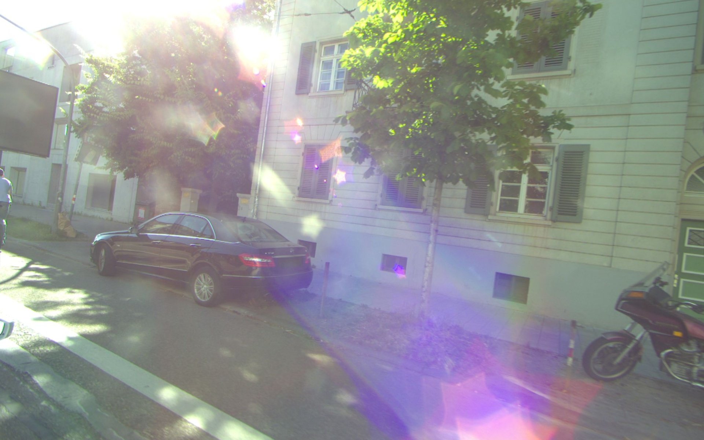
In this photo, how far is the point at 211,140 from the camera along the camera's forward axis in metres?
13.3

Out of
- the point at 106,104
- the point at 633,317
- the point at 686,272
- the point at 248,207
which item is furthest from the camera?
the point at 106,104

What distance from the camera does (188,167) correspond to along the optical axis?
13.3 metres

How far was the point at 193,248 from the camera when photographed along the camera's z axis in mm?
6042

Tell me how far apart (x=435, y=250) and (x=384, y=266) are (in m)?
4.97

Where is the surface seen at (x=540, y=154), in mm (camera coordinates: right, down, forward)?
(2176, -844, 4213)

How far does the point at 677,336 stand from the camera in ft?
12.8

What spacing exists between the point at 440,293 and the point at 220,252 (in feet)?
18.7

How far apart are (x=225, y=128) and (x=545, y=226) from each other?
1021 cm

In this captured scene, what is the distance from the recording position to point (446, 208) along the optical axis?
9358 millimetres

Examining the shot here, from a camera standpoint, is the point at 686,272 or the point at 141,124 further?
the point at 141,124

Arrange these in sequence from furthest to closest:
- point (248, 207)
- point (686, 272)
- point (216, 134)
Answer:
point (248, 207) → point (216, 134) → point (686, 272)

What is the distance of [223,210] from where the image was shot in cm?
1786

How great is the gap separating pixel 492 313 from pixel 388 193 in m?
4.13

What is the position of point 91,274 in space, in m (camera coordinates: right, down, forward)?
(-5.42, 0.88, 7.49)

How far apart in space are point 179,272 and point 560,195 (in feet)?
26.0

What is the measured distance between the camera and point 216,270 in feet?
18.9

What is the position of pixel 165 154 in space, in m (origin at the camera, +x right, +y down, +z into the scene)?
(-6.97, -2.69, 13.38)

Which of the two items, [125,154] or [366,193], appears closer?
[366,193]

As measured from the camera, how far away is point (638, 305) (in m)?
4.15

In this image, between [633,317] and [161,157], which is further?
[161,157]

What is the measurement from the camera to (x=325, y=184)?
11.3 m

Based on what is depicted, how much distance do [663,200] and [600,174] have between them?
1207 mm
